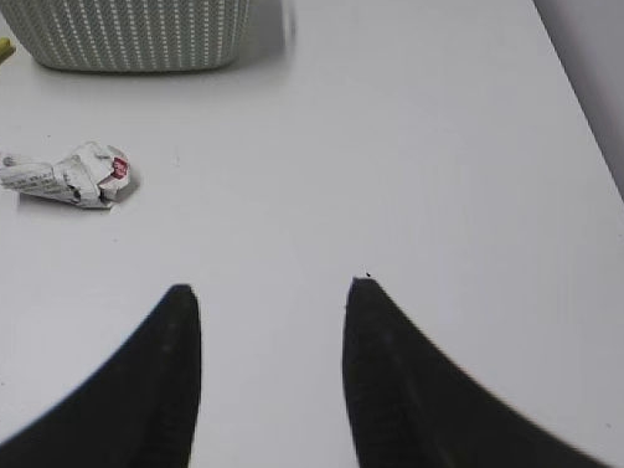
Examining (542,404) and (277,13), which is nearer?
(542,404)

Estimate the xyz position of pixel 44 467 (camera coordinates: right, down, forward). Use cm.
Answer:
(-2.8, 2.4, 6.4)

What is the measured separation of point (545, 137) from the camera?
19.05 inches

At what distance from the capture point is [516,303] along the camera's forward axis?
39.9cm

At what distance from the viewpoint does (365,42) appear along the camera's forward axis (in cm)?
53.5

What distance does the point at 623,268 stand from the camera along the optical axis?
0.421 m

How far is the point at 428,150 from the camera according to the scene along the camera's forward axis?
0.467 m

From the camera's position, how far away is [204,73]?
497 mm

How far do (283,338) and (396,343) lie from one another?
281 millimetres

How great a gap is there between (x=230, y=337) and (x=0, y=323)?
13.7 cm

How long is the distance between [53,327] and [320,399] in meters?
0.163

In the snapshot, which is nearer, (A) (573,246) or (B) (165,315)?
(B) (165,315)

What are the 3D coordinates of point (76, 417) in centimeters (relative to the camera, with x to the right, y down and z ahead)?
(-2.9, 2.2, 7.4)

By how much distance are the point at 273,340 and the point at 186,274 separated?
2.80 inches

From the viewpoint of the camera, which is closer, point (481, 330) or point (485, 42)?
point (481, 330)

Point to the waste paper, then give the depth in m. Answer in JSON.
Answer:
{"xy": [70, 175], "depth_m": 0.396}

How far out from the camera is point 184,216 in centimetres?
41.4

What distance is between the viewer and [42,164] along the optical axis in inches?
15.52
